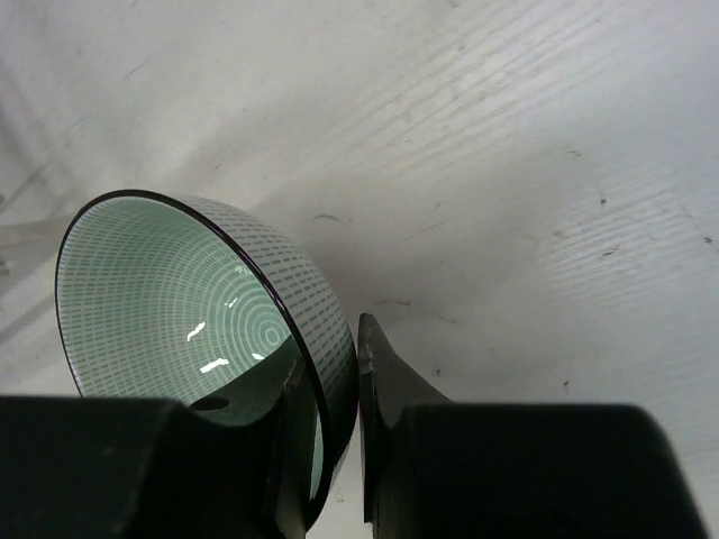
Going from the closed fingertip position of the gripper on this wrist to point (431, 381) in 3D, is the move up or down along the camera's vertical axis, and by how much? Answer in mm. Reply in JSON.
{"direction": "down", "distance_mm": 30}

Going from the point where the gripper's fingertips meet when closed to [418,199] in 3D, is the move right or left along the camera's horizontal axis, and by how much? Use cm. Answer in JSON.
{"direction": "right", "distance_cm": 2.9}

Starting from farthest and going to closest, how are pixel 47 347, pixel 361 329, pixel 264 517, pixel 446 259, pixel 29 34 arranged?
pixel 47 347, pixel 29 34, pixel 446 259, pixel 361 329, pixel 264 517

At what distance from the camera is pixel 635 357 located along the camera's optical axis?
0.162 meters

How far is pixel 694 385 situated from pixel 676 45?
0.379 ft

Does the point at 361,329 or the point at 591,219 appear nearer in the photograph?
the point at 361,329

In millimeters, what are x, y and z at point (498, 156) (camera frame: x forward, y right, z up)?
(159, 50, 43)

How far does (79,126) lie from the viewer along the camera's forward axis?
0.222 meters

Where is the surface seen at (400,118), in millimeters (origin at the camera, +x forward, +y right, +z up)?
(167, 15, 60)

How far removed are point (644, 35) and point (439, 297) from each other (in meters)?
0.110

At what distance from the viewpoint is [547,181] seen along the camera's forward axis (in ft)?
0.510

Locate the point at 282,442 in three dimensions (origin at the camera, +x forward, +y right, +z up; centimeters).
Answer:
(6.7, -1.2, -2.5)

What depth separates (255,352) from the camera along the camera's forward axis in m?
0.180

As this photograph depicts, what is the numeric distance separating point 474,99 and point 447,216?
0.043 m

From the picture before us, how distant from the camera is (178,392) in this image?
17.1 cm

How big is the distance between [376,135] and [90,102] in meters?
0.150

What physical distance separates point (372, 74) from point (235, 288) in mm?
97

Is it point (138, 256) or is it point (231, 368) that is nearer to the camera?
point (138, 256)

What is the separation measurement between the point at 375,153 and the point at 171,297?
97 millimetres

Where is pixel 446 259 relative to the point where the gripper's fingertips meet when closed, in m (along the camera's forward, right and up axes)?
(0.027, 0.041, 0.023)

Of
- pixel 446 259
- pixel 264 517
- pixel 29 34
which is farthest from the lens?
pixel 29 34

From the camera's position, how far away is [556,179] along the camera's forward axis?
15.4 cm

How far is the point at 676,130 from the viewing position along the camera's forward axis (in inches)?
5.44

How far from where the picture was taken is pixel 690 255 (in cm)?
14.7

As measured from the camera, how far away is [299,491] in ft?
0.282

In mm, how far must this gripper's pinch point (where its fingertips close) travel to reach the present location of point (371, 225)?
52

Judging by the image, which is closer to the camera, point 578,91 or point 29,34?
point 578,91
